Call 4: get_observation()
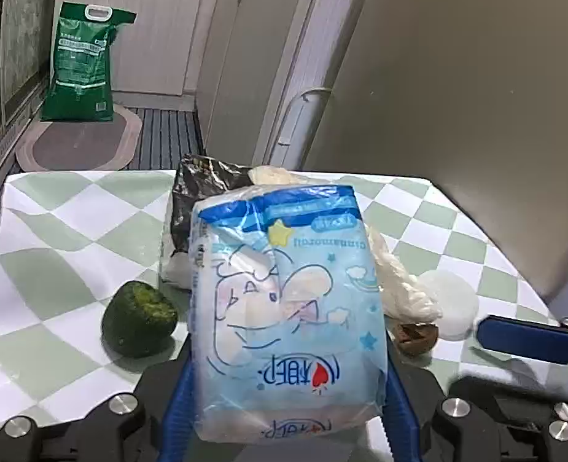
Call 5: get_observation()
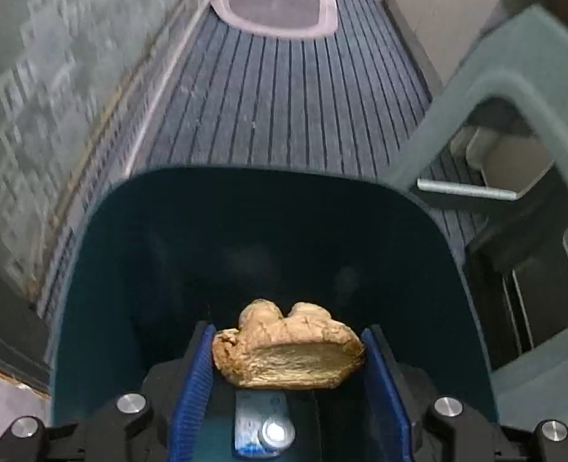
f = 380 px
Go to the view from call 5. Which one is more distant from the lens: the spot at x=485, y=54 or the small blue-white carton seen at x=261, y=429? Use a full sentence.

Of the spot at x=485, y=54 and the small blue-white carton seen at x=261, y=429, the more remote from the camera is the small blue-white carton seen at x=261, y=429.

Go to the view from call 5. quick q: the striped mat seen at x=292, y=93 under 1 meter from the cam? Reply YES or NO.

YES.

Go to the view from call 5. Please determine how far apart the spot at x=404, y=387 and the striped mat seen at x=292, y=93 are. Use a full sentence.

The segment joining the spot at x=404, y=387 and the striped mat seen at x=292, y=93 has a length of 0.749 meters.

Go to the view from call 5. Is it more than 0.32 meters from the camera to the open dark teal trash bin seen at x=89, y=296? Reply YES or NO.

NO.

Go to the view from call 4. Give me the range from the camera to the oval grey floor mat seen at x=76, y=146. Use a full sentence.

The image puts the oval grey floor mat seen at x=76, y=146 at a depth of 1.019 meters.

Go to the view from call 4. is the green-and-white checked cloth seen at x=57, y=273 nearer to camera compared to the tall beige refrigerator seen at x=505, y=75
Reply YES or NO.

YES.

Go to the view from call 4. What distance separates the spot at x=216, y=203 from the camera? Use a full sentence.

The spot at x=216, y=203 has a depth from the camera of 0.115 meters.

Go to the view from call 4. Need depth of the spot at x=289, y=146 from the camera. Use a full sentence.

Judging by eye, the spot at x=289, y=146 is 0.602 meters from the camera.

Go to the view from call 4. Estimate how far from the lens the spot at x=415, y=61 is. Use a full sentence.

The spot at x=415, y=61 is at a depth of 0.349 meters.

